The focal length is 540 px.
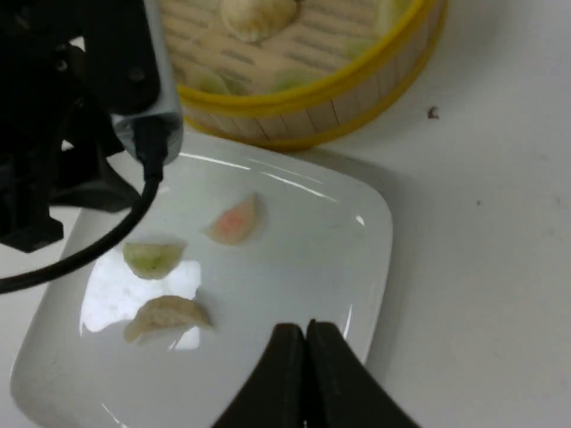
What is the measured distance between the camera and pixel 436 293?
0.355 m

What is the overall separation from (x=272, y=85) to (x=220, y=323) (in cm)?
17.3

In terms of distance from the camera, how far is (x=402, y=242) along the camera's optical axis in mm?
370

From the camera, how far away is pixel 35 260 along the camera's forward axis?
0.430 metres

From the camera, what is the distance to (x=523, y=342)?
335mm

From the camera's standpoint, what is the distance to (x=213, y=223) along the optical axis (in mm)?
398

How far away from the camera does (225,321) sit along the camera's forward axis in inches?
14.90

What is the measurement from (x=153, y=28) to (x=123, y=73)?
0.023 metres

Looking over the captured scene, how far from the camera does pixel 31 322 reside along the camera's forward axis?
1.311ft

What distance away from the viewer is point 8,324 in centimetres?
42.0

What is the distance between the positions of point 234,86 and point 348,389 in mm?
341

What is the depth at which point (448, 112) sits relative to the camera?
389mm

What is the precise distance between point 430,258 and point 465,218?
3.6cm

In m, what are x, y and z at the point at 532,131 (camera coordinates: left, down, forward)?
(-0.168, -0.057, 0.371)

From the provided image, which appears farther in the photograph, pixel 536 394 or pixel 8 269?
pixel 8 269

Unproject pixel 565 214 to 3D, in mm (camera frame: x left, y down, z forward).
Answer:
(-182, 1, 352)

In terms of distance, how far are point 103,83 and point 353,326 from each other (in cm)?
22.2

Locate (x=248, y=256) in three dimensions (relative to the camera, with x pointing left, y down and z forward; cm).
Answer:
(2.7, 3.1, 38.8)

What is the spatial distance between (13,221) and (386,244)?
217mm
